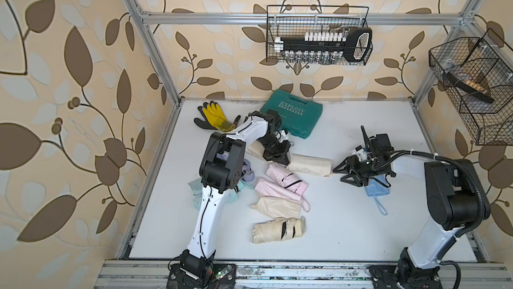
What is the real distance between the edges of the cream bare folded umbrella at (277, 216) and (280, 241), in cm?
7.7
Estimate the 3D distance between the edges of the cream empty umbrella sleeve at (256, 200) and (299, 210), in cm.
15.7
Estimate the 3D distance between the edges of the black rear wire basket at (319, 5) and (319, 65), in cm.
22.5
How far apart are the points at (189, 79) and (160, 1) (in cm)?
36.2
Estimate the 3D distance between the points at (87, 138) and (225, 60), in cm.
58.6
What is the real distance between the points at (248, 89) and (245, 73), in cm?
9.3
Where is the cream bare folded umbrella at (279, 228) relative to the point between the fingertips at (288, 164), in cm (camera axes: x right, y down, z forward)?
-3.4, 17.3, -20.2
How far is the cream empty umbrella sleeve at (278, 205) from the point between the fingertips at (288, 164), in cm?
18.0
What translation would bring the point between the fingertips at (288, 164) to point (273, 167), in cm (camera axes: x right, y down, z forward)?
-6.0, 0.2, -6.1
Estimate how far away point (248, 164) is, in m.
1.000
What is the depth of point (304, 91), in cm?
122.8
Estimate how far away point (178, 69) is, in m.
1.136
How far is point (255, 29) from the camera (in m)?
0.977
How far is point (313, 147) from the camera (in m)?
1.061
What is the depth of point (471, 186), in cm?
51.0
